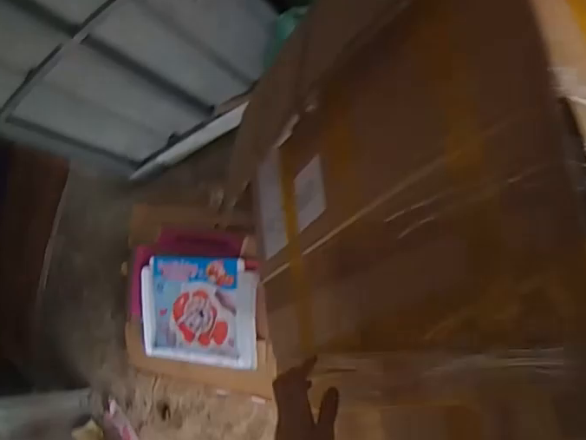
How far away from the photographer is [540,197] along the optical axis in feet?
1.105

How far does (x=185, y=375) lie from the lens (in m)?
1.679

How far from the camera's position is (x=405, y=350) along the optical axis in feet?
1.587

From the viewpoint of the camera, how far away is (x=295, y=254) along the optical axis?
732 millimetres

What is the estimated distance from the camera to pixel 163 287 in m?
1.648

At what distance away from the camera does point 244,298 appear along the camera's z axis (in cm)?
149.7
